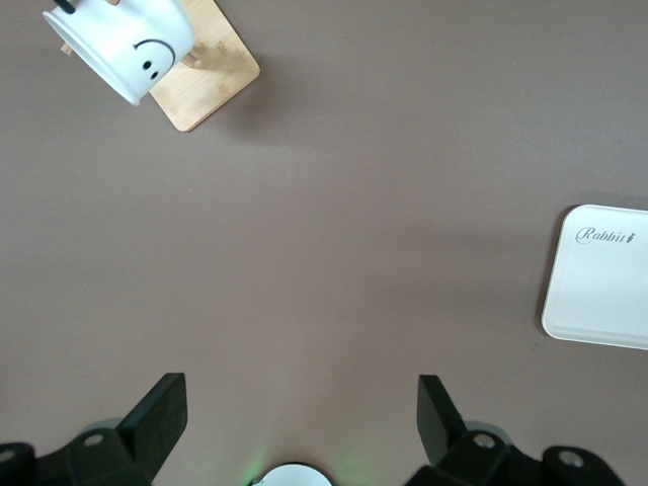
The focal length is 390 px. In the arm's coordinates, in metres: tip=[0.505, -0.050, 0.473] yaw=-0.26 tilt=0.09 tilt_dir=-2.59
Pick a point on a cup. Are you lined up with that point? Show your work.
Cup: at (132, 41)
Going straight down, the gripper lands at: (338, 241)
Offset right in the image: about -0.162 m
Offset up in the image: about 0.212 m
Image right, in the arm's axes = (cos(yaw), sin(yaw)) = (cos(-0.26), sin(-0.26)) = (0.966, -0.257)
Image up, in the arm's axes = (-sin(yaw), cos(yaw)) = (0.257, 0.966)
Move = offset right * image right + offset up * image up = -0.162 * (0.966, -0.257) + 0.212 * (0.257, 0.966) = (-0.102, 0.246) m
Target = tip + move = (0.505, -0.050) + (-0.102, 0.246) = (0.403, 0.196) m
Distance to move = sqrt((-0.102)^2 + 0.246^2) = 0.266 m
Lined up (within 0.02 m)? 0.266 >= 0.02, so no
